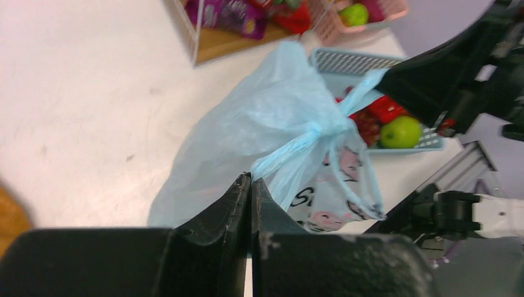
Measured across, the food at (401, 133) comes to 3.2 in.
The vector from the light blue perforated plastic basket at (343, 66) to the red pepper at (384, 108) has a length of 5.2 in.
